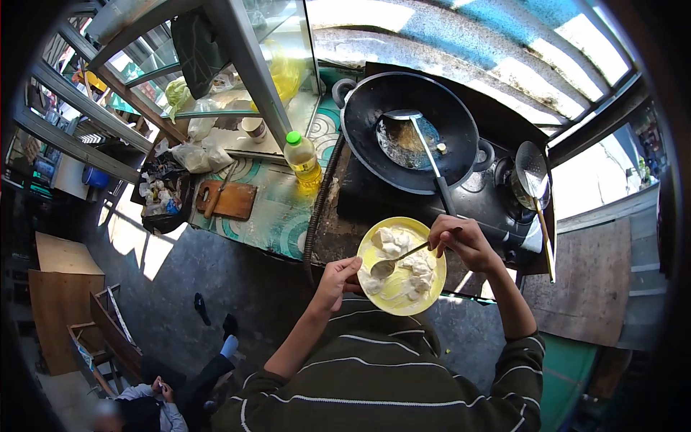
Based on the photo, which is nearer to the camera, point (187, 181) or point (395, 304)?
point (395, 304)

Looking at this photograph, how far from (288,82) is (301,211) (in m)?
0.369

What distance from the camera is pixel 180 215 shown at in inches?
23.39

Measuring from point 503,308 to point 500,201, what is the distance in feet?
1.382

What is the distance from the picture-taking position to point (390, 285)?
382 millimetres

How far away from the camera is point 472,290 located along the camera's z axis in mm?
580

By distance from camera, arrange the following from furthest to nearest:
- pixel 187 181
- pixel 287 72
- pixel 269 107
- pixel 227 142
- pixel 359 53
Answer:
pixel 227 142, pixel 187 181, pixel 359 53, pixel 287 72, pixel 269 107

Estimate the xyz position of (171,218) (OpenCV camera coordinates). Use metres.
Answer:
(-0.526, -0.013, 0.560)

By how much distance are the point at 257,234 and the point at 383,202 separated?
0.383 meters

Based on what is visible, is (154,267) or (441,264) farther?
(154,267)

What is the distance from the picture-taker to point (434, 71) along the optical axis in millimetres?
487

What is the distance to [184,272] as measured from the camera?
136.2 cm

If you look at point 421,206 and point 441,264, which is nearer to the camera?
point 441,264

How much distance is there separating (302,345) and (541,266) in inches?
32.42

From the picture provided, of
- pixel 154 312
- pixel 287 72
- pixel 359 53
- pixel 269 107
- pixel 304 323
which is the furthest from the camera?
pixel 154 312

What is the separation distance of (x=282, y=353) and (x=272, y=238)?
0.370 metres

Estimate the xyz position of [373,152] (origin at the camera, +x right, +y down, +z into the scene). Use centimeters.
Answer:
(9.0, -16.9, 51.4)

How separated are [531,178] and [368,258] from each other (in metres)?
0.587

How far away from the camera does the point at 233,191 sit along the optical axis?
0.643 metres

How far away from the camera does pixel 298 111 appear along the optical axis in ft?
2.198

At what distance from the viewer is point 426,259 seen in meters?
0.398

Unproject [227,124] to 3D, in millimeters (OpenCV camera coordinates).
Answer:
(-403, -362, 685)

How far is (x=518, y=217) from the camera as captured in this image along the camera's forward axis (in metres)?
0.526
